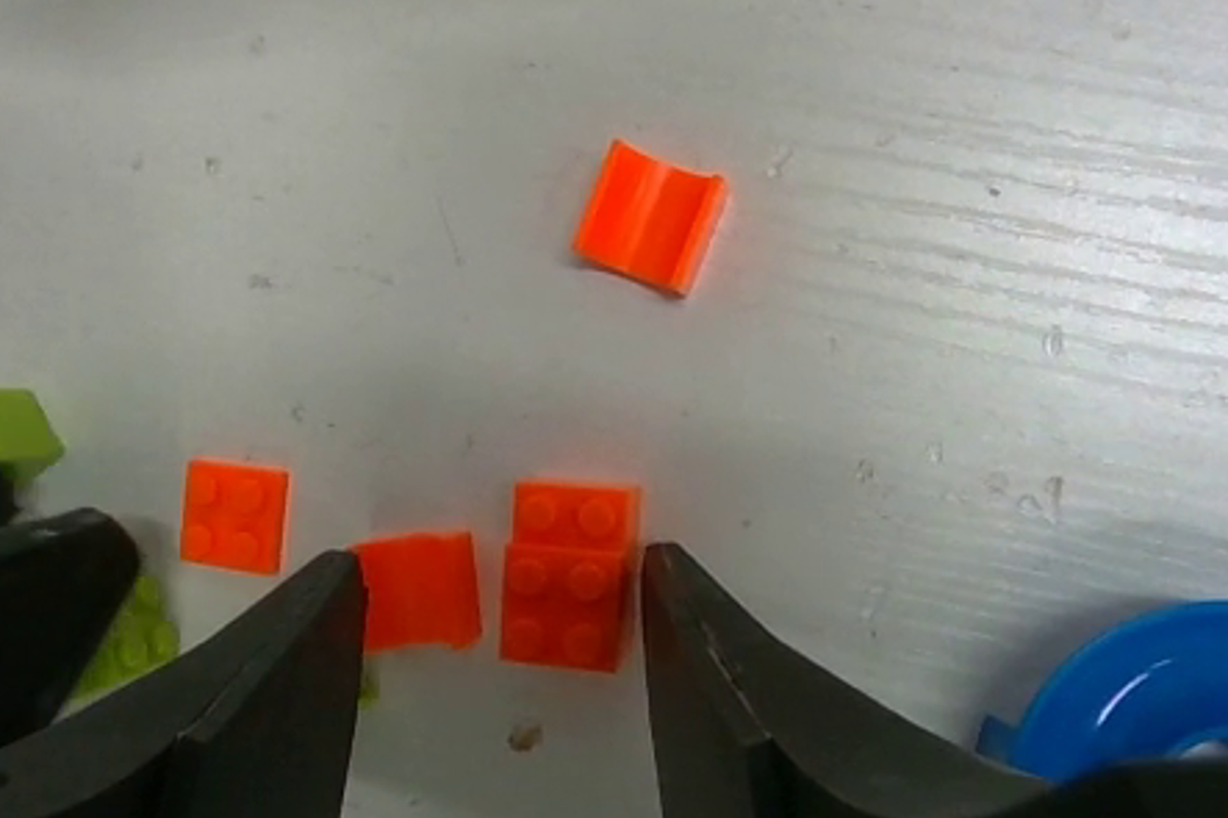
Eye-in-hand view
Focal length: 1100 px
Q: To move the small orange lego @ (419, 575) onto the spot of the stray orange brick @ (650, 225) by the shortest path, which way does it go in the image, left or right?
A: right
Q: Which direction, right or left, in the image should the stray orange brick @ (650, 225) be carried to place it onto the small orange lego @ (419, 575)?
A: left
